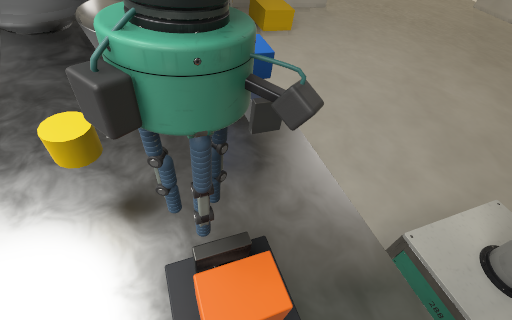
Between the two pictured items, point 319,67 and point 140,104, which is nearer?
point 140,104

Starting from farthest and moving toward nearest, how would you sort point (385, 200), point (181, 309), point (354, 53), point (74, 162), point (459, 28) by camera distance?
point (459, 28) > point (354, 53) > point (385, 200) > point (74, 162) > point (181, 309)

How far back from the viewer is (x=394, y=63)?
273.5 centimetres

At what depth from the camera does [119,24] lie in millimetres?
143

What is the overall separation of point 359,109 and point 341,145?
1.633 ft

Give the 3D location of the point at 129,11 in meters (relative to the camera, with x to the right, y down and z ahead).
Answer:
(-0.069, -0.080, 0.145)

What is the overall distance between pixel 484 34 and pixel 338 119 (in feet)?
11.520

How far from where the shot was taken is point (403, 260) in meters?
1.007

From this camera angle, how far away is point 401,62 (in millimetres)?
2773

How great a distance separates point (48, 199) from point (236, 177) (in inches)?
11.18

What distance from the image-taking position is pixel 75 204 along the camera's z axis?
1.297 ft

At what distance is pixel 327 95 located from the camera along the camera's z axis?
2.159 meters

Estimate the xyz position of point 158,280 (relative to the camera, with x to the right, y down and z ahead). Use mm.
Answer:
(-124, 153, 338)

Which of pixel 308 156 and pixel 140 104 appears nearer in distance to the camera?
pixel 140 104

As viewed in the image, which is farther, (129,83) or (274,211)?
(274,211)

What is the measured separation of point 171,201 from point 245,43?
0.198 metres

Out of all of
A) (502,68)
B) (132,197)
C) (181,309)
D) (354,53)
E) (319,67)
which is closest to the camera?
(181,309)

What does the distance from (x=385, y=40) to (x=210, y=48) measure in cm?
363.4

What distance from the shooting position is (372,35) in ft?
10.502

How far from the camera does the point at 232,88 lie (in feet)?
0.554

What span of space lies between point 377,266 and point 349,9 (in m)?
4.260

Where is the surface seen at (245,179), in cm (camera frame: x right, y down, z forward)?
(-1.8, 3.4, 46.7)

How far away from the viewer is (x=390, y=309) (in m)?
0.349
